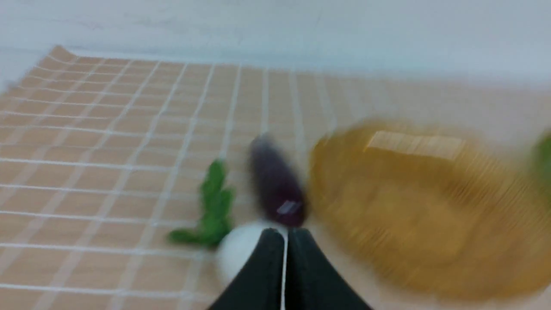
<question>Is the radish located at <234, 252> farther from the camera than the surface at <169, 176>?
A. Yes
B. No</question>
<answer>B</answer>
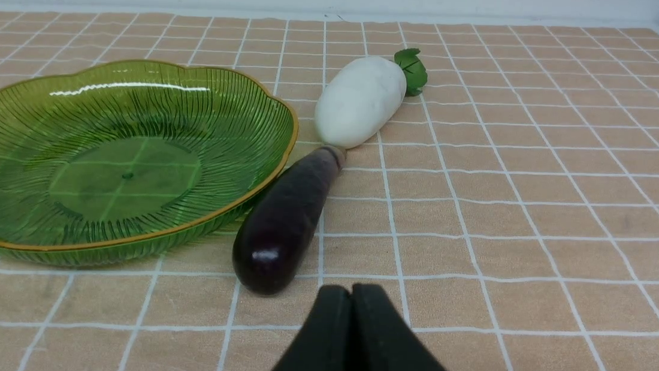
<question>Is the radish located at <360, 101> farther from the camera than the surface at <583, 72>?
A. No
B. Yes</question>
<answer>A</answer>
